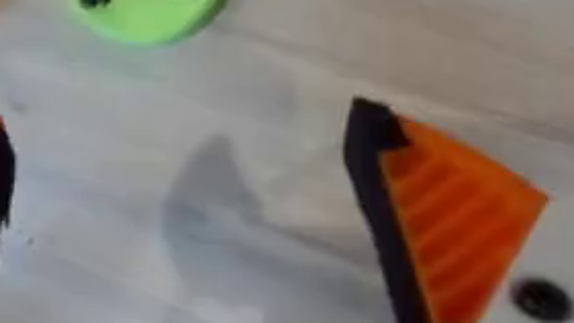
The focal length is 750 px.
From the viewpoint of this photo, the surface at (562, 74) is 36.1 cm away.
The segment joining the surface at (213, 93) and the surface at (562, 74) has a length of 15.9 cm.
From where the picture was taken, the surface at (223, 105) is about 36.8 cm away.
The real-world distance between the surface at (515, 48) and the surface at (246, 293) is approximately 16.9 cm.
Along the camera's viewing axis, the surface at (246, 293) is 36.2 cm out.
Looking through the camera, the surface at (139, 133) is about 36.9 cm away.
The surface at (515, 48) has a depth from the camera of 36.3 cm.
The distance between the lens and the surface at (213, 93) is 36.8 cm.
